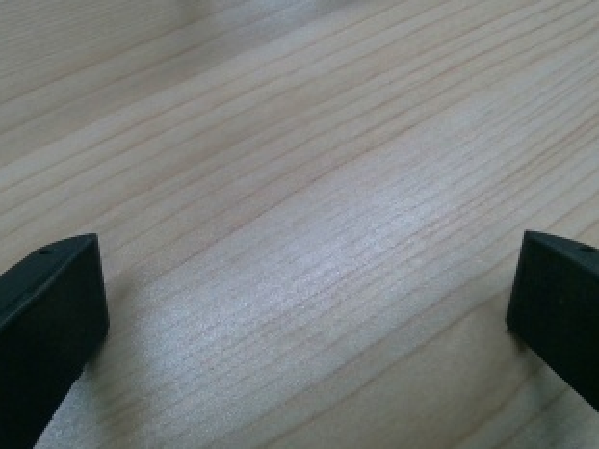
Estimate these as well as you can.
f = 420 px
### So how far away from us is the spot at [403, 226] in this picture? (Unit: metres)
~0.150 m.

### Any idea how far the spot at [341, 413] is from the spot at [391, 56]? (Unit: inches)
~5.7 in.

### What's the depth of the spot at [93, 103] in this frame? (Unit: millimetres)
~165 mm.

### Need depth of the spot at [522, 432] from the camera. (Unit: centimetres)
~12.3 cm.

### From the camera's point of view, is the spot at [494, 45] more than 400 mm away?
No.

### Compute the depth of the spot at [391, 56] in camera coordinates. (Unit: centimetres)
~18.6 cm.

